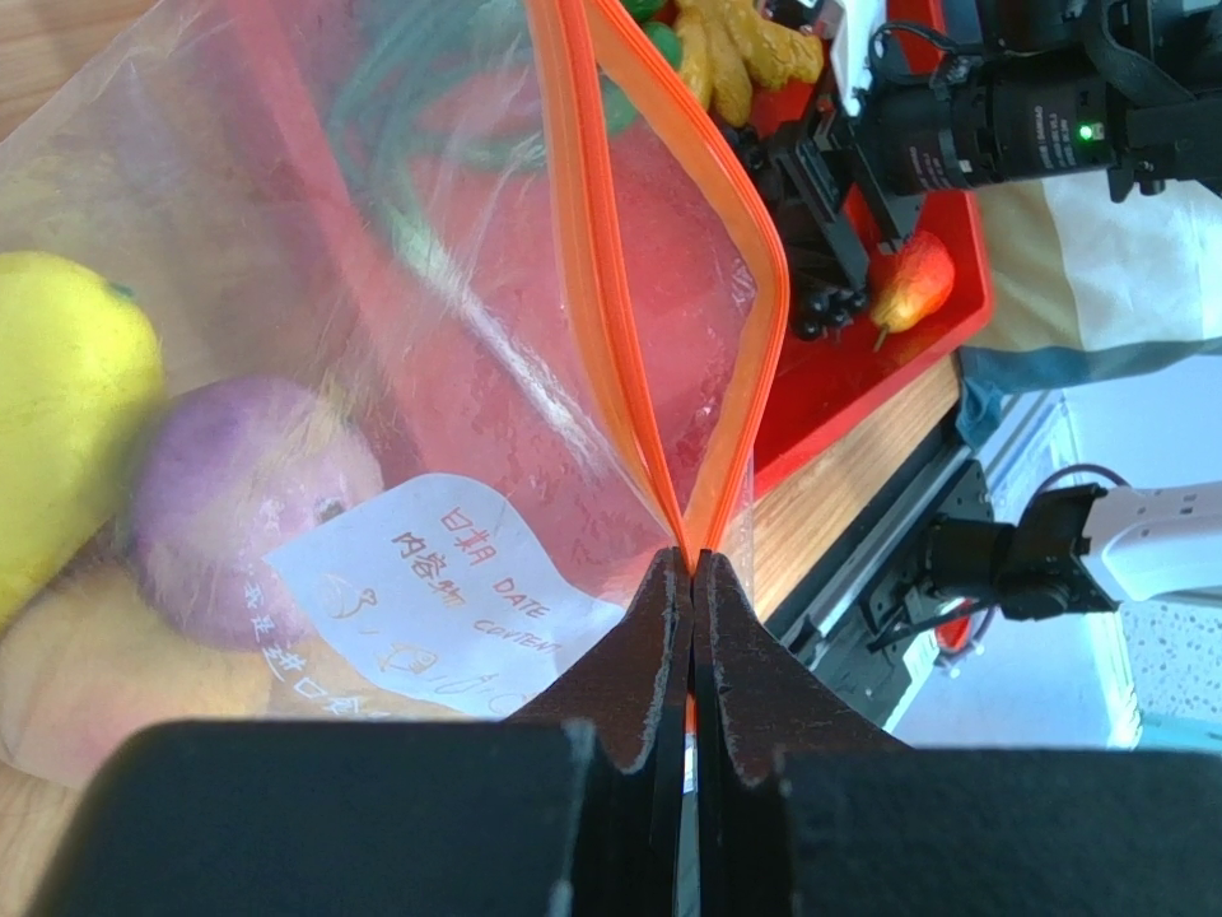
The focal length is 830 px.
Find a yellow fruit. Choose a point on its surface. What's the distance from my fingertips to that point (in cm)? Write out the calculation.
Where the fingertips would meet: at (693, 572), depth ≈ 14.9 cm
Yellow fruit: at (15, 371), depth ≈ 20.6 cm
Forward = object depth - fingertip depth = 20.6 - 14.9 = 5.7 cm
Right of the fingertips ≈ -17.1 cm
Down from the fingertips ≈ -4.3 cm
Straight-line distance = √(forward² + right² + down²) = √(5.7² + (-17.1)² + (-4.3)²) = 18.5 cm
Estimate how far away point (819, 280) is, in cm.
46.2
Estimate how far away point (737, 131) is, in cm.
47.1
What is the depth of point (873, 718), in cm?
61.9
